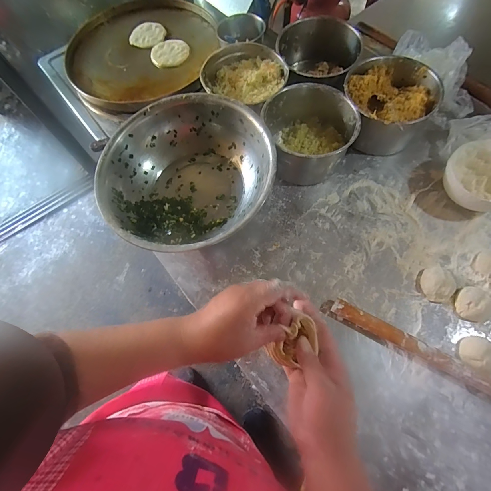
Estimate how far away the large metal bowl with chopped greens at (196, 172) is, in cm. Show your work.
Opposite edges: (95, 169), (276, 169)
Physical size ≈ 41.6 cm
Apparent size = 276 − 95 = 181 px
Focal length ≈ 290 px
Distance from the camera = focal length × physical size / apparent size = 290 × 41.6 / 181 = 66.7 cm
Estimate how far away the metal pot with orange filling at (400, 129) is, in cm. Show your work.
Opposite edges: (393, 55), (393, 154)
Physical size ≈ 24.4 cm
Apparent size = 154 − 55 = 99 px
Distance from the camera = focal length × physical size / apparent size = 290 × 24.4 / 99 = 71.5 cm
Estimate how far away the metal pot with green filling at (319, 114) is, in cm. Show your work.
Opposite edges: (310, 82), (310, 185)
Physical size ≈ 24.5 cm
Apparent size = 185 − 82 = 103 px
Distance from the camera = focal length × physical size / apparent size = 290 × 24.5 / 103 = 69.0 cm
